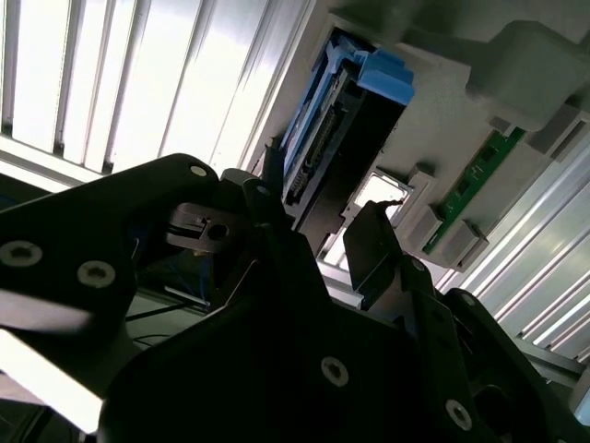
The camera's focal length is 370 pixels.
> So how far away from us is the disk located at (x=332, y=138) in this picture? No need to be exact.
Looks like 12 cm.
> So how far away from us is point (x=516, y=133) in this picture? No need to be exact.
Looks like 24 cm.
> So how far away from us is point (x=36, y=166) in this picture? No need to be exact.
Looks like 30 cm.
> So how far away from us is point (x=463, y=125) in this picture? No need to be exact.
Looks like 27 cm.
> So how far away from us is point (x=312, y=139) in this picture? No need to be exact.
Looks like 13 cm.
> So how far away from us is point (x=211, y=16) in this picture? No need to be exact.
Looks like 24 cm.
